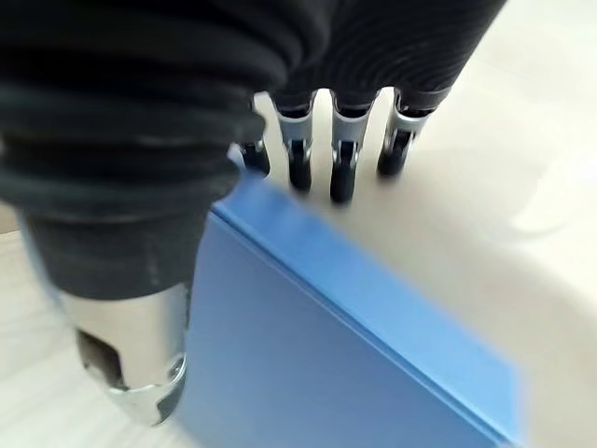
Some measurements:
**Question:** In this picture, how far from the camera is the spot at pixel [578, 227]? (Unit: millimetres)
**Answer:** 146 millimetres

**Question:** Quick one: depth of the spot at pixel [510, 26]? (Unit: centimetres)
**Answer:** 14.1 centimetres

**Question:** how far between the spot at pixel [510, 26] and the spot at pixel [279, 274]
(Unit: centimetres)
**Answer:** 16.5 centimetres

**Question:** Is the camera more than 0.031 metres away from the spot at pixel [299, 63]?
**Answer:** yes

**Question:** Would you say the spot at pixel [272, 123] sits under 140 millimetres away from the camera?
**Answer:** no

